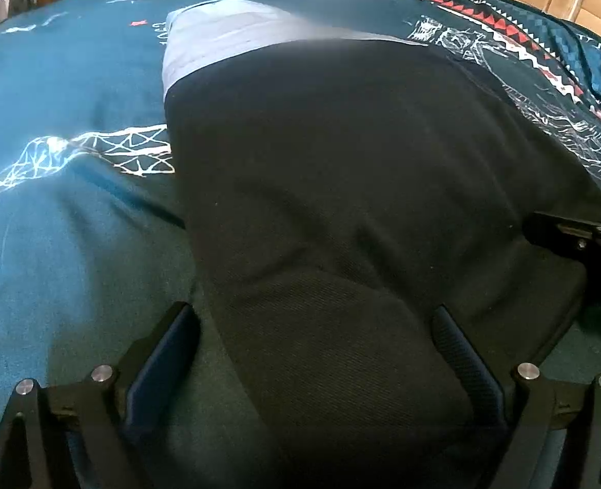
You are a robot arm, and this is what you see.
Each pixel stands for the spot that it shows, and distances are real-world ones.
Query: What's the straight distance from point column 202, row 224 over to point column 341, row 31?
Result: About 7.9 inches
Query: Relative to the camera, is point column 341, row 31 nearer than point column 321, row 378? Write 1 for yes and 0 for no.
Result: 0
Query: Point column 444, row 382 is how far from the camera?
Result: About 3.2 inches
